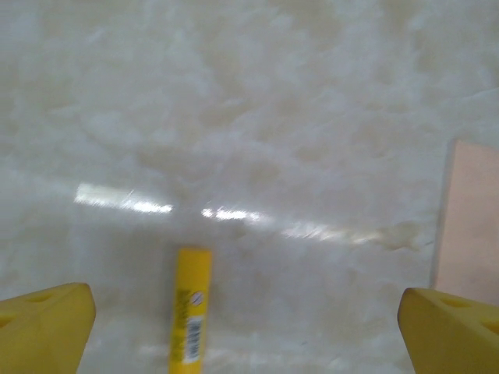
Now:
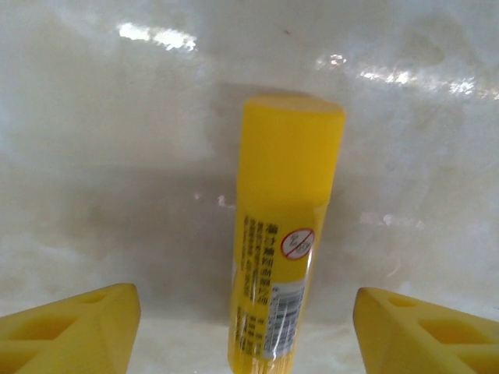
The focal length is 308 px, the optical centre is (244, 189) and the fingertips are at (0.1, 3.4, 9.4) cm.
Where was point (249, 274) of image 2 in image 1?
[178, 315]
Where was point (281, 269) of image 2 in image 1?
[191, 310]
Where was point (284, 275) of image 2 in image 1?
[192, 313]
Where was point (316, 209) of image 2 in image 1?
[204, 283]
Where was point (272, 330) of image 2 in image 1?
[188, 344]
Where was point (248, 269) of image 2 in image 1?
[178, 313]
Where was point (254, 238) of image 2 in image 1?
[179, 298]
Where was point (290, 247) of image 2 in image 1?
[194, 299]
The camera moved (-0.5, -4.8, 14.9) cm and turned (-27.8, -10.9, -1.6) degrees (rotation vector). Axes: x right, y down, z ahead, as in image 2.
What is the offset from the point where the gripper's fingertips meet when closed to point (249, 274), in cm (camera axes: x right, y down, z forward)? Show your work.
In image 1: (178, 315)
Lens distortion: small
Corrected for the turn = (178, 315) rotated by (27.8, 10.9, 1.6) degrees = (240, 157)
Disparity in y = 157 - 274 = -117 px
Pixels from centre = 157 - 189 = -32 px
Depth = (focal length × move down - pixels from centre × move ahead) / disparity = (308 × (-4.8) - (-32) × 14.9) / (-117) = (-1478.4 - (-476.8)) / (-117) = -1001.6 / (-117) = 8.6 cm
Right of the camera = (x - centre x) × depth / focal length = (249 - 244) × 8.6 / 308 = 0.1 cm
Down from the camera = (y - centre y) × depth / focal length = (274 - 189) × 8.6 / 308 = 2.4 cm
From the fingertips = (right, down, depth) - fingertips = (0.1, 2.4, 8.6) - (0.1, 3.4, 9.4) = (0.0, -1.0, -0.8) cm
Would the fingertips close on that exact spot? maybe
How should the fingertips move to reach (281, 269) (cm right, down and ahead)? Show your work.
In image 1: (191, 310)
Lens distortion: small
Corrected for the turn = (191, 310) rotated by (27.8, 10.9, 1.6) degrees = (252, 153)
Disparity in y = 153 - 269 = -116 px
Pixels from centre = 153 - 189 = -36 px
Depth = (focal length × move down - pixels from centre × move ahead) / disparity = (308 × (-4.8) - (-36) × 14.9) / (-116) = (-1478.4 - (-536.4)) / (-116) = -942 / (-116) = 8.1 cm
Right of the camera = (x - centre x) × depth / focal length = (281 - 244) × 8.1 / 308 = 1.0 cm
Down from the camera = (y - centre y) × depth / focal length = (269 - 189) × 8.1 / 308 = 2.1 cm
From the fingertips = (right, down, depth) - fingertips = (1.0, 2.1, 8.1) - (0.1, 3.4, 9.4) = (0.9, -1.3, -1.3) cm
Would the fingertips close on that exact spot? maybe
